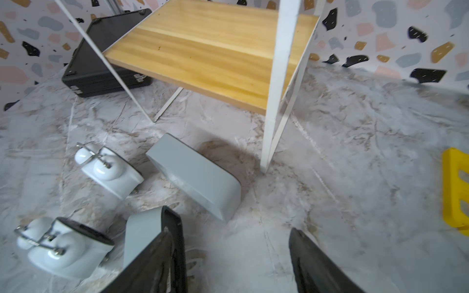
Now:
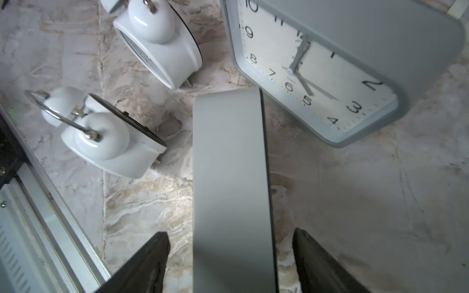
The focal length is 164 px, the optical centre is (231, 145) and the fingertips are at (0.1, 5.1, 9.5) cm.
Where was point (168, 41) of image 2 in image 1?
[118, 176]
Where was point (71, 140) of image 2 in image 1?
[38, 258]
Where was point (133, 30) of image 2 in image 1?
[95, 175]
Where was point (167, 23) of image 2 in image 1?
[118, 169]
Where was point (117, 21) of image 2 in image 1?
[83, 168]
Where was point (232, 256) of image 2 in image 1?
out of view
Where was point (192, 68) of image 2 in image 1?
[136, 184]
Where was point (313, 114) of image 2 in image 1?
[210, 206]
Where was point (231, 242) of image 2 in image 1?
out of view
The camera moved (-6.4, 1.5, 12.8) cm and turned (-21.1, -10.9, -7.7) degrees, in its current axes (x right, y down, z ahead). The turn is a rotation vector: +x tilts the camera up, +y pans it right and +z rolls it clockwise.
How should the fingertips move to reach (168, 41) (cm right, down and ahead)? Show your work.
In image 1: (118, 176)
Lens distortion: small, but non-square pixels can throw off triangulation
Estimated depth ~ 15.1 cm
Right of the camera ~ -5.7 cm
Down from the camera ~ -9.0 cm
From the fingertips = (right, down, depth) - fingertips = (-5.7, -9.0, 15.1) - (0.1, 5.1, 9.5) = (-5.8, -14.1, 5.6) cm
Would the fingertips close on that exact spot? no
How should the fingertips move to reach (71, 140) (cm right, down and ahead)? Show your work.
In image 1: (38, 258)
Lens distortion: small
With the camera's turn undone = (38, 258) rotated by (21.1, 10.9, 7.7) degrees = (110, 157)
Shift in x = 110 - 71 = 39 px
Pixels from centre = 110 - 231 = -121 px
Depth = (focal length * move right - pixels from centre * move ahead) / shift = (164 * (-6.4) - (-121) * 12.8) / 39 = (-1049.6 - (-1548.8)) / 39 = 499.2 / 39 = 12.8 cm
Right of the camera = (x - centre x) * depth / focal length = (71 - 231) * 12.8 / 164 = -12.5 cm
Down from the camera = (y - centre y) * depth / focal length = (140 - 145) * 12.8 / 164 = -0.4 cm
From the fingertips = (right, down, depth) - fingertips = (-12.5, -0.4, 12.8) - (0.1, 5.1, 9.5) = (-12.6, -5.5, 3.3) cm
Would the fingertips close on that exact spot? no
